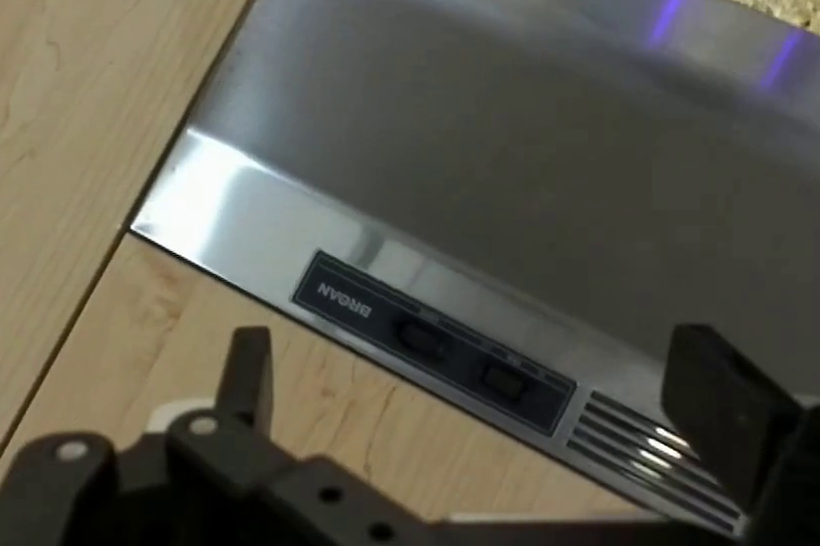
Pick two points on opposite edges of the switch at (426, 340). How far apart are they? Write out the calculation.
Actual span ≈ 2.6 cm
Endpoints: (399, 327), (445, 350)
Apparent span = √((445 − 399)² + (350 − 327)²) = 51 px
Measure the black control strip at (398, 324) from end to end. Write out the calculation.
Actual span ≈ 14.2 cm
Endpoints: (304, 276), (562, 409)
Apparent span = √((562 − 304)² + (409 − 276)²) = 290 px
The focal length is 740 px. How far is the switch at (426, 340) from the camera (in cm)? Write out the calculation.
Distance = focal length × actual span ÷ apparent span = 740 × 2.6 ÷ 51 = 37.7 cm
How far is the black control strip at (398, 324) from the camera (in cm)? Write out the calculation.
Distance = focal length × actual span ÷ apparent span = 740 × 14.2 ÷ 290 = 36.2 cm
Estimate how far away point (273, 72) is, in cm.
31.9
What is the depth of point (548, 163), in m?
0.28
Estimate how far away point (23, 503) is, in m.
0.10
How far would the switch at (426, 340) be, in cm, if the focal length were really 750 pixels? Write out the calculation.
Distance = focal length × actual span ÷ apparent span = 750 × 2.6 ÷ 51 = 38.2 cm
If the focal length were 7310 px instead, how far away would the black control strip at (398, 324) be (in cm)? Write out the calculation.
Distance = focal length × actual span ÷ apparent span = 7310 × 14.2 ÷ 290 = 357.9 cm
